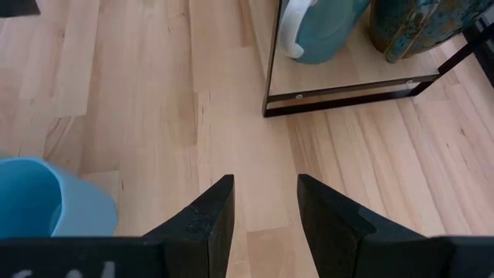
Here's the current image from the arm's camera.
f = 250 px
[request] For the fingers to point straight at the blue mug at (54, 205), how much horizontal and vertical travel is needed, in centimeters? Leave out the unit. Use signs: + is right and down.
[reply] (-21.4, 10.1)
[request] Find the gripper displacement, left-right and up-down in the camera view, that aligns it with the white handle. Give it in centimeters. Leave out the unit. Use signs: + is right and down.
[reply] (2.5, -7.7)
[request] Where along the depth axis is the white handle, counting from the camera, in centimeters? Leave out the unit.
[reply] 19.7
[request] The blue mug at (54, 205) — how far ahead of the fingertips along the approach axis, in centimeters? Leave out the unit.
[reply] 12.6
